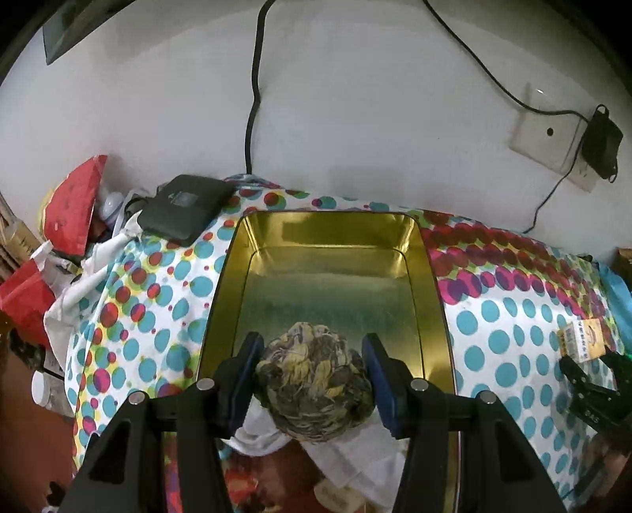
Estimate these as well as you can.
Estimate how far from the lens the spot at 240,367 is.
[A] 0.049 metres
[B] 0.085 metres
[B]
Compute the norm of the vector from the open gold tin seen at 430,285 to the spot at 264,153.
[A] 0.130 metres
[B] 0.072 metres
[C] 0.235 metres
[C]
What's the range from the camera to the spot at 265,294?
[A] 0.376 metres
[B] 0.118 metres
[C] 0.211 metres
[D] 0.066 metres
[C]
What depth would a depth sensor at the camera report for the open gold tin seen at 430,285?
[A] 0.159 metres
[B] 1.063 metres
[C] 0.564 metres
[D] 0.299 metres
[A]
Which is farther away in this picture, the spot at 499,308 or the spot at 507,221?
[A] the spot at 507,221
[B] the spot at 499,308
[A]
Looking at this photo, what's the depth of the spot at 178,105?
[A] 0.214 metres
[B] 0.365 metres
[A]
